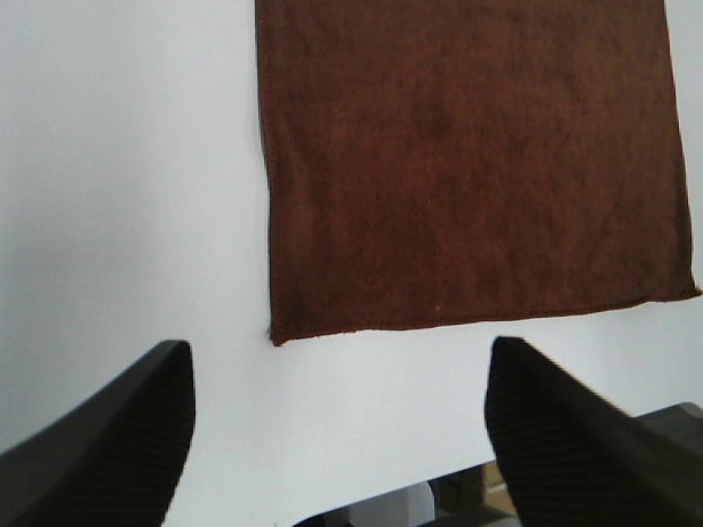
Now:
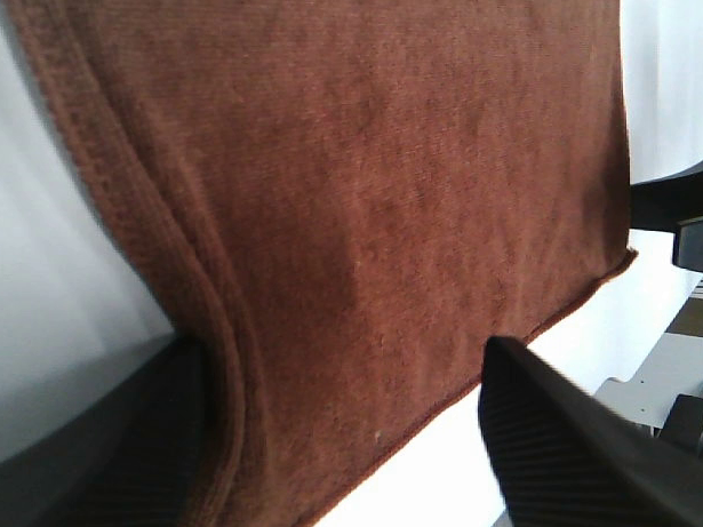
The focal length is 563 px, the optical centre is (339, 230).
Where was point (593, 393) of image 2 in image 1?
[634, 392]
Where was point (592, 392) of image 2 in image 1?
[632, 390]
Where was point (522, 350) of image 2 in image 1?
on the gripper
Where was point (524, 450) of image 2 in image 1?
on the gripper
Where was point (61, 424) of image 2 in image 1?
on the gripper
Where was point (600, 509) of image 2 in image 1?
on the gripper
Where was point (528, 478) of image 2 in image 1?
on the gripper
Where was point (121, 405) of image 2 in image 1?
on the gripper
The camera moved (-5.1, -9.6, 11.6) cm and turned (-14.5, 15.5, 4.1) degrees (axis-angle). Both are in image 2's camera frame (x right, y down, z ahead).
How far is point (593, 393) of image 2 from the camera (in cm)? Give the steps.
In image 1: (634, 392)
Lens distortion: small
Corrected for the turn = (634, 392) rotated by (14.5, -15.5, -4.1) degrees = (458, 223)
Shift in y = 223 - 393 = -170 px
Pixels from centre = 223 - 230 = -7 px
Depth = (focal length * move down - pixels from centre * move ahead) / shift = (563 * (-9.6) - (-7) * 11.6) / (-170) = (-5404.8 - (-81.2)) / (-170) = -5323.6 / (-170) = 31.3 cm
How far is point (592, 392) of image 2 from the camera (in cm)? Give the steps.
In image 1: (632, 390)
Lens distortion: small
Corrected for the turn = (632, 390) rotated by (14.5, -15.5, -4.1) degrees = (456, 222)
Shift in y = 222 - 392 = -170 px
Pixels from centre = 222 - 230 = -8 px
Depth = (focal length * move down - pixels from centre * move ahead) / shift = (563 * (-9.6) - (-8) * 11.6) / (-170) = (-5404.8 - (-92.8)) / (-170) = -5312 / (-170) = 31.2 cm
